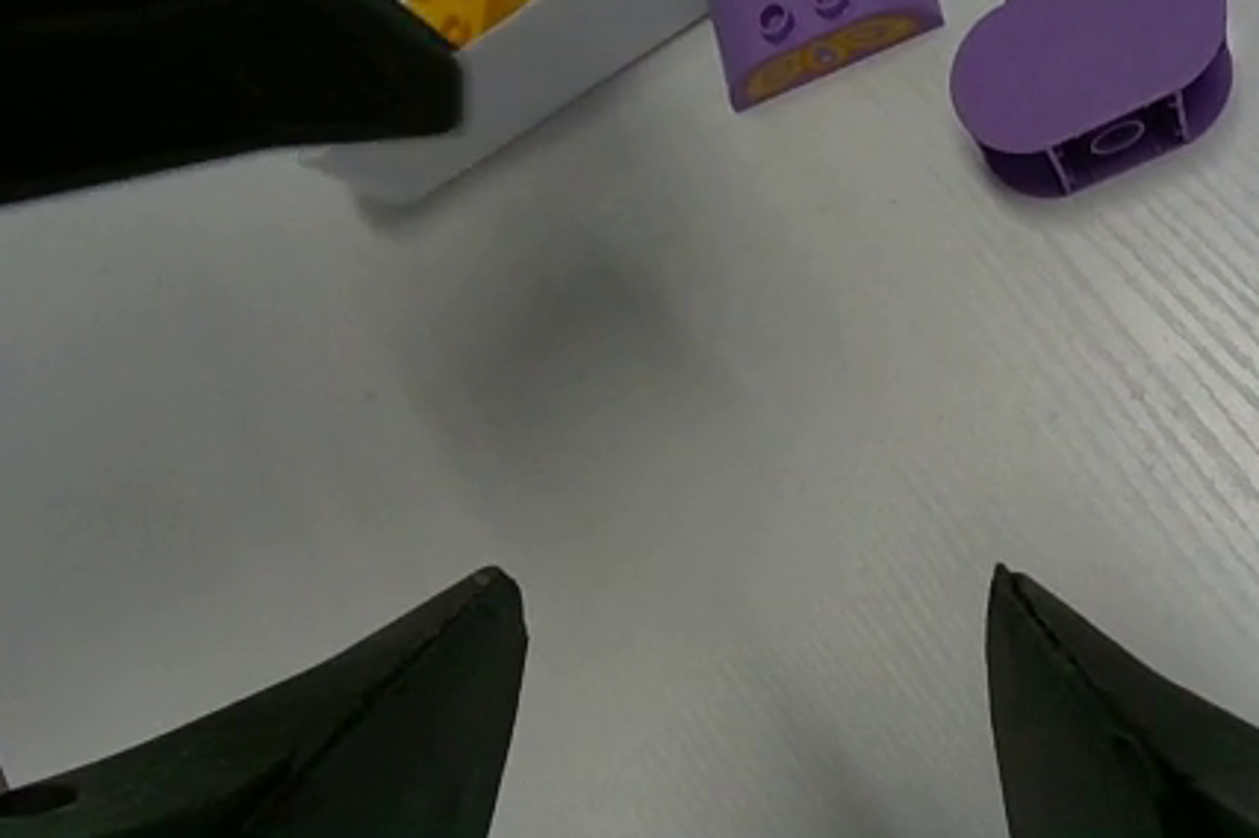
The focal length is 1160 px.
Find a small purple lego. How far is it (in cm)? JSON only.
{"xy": [1101, 69], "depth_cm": 25.8}
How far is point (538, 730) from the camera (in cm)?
32.8
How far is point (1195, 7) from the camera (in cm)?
25.2
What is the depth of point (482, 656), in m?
0.130
